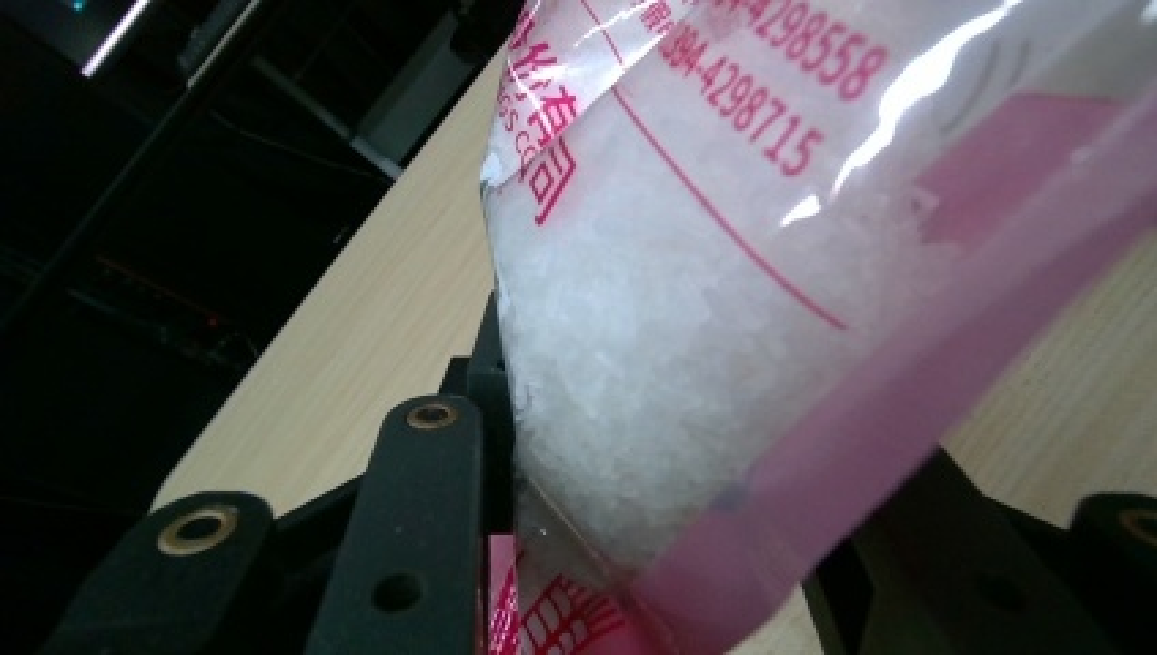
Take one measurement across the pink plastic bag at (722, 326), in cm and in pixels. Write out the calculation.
Actual size: about 6.1 cm
Edge pixels: (503, 326), (1043, 326)
Apparent size = 1043 - 503 = 540 px
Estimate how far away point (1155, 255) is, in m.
0.141
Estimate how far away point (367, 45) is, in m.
1.559
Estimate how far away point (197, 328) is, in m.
1.574
